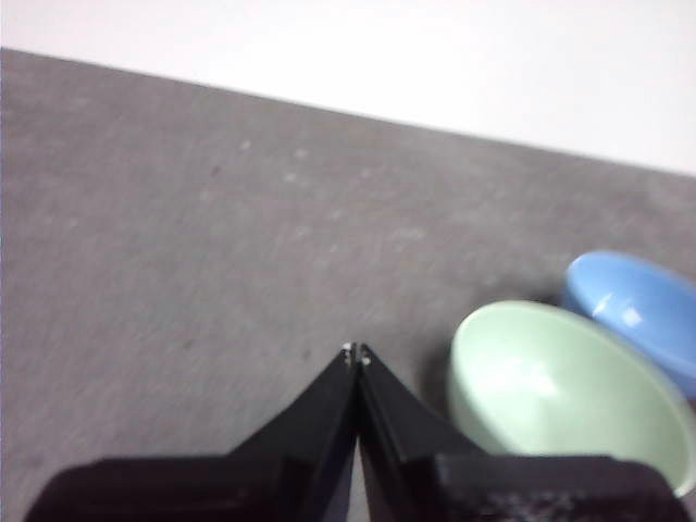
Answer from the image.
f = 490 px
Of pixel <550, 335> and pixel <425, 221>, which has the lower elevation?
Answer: pixel <425, 221>
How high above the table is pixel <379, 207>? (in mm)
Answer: 0 millimeters
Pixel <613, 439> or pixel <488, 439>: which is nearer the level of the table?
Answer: pixel <613, 439>
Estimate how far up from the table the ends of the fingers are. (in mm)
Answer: 141 millimeters
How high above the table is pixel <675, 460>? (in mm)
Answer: 45 millimeters
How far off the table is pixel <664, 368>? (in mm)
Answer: 51 millimeters
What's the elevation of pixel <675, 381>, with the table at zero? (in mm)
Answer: 42 millimeters
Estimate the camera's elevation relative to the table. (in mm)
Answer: 233 millimeters
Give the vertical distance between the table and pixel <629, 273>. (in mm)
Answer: 48 millimeters
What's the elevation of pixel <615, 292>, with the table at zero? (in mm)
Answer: 31 millimeters
